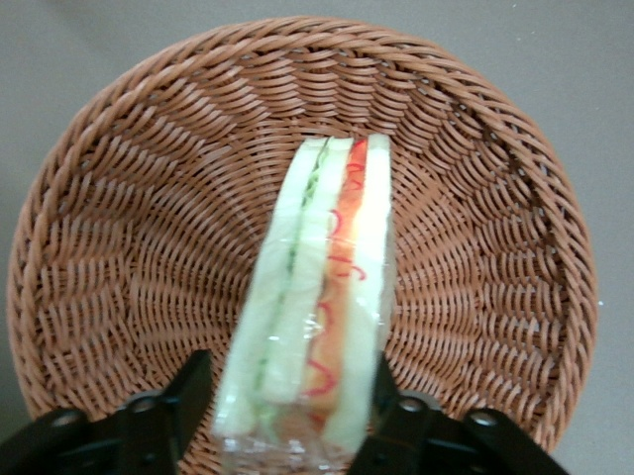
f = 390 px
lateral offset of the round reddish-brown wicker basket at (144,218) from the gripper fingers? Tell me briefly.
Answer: Looks like 0.091 m left.
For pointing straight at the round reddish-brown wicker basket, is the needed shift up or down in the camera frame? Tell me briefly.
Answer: It's up.
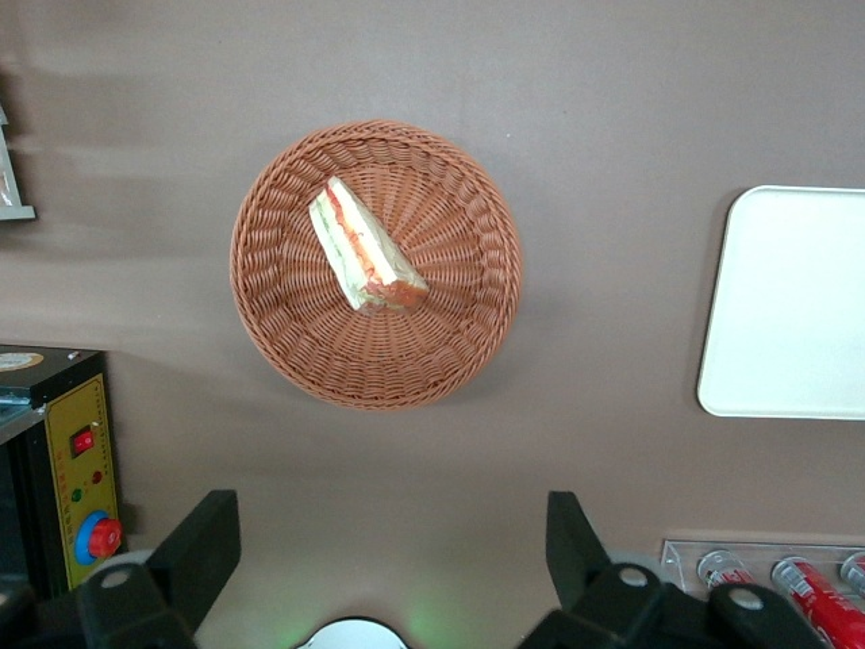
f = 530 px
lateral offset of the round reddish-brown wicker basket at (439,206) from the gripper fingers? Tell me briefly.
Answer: Looks like 0.018 m right.
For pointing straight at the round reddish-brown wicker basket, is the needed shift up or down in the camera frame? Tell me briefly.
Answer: It's up.
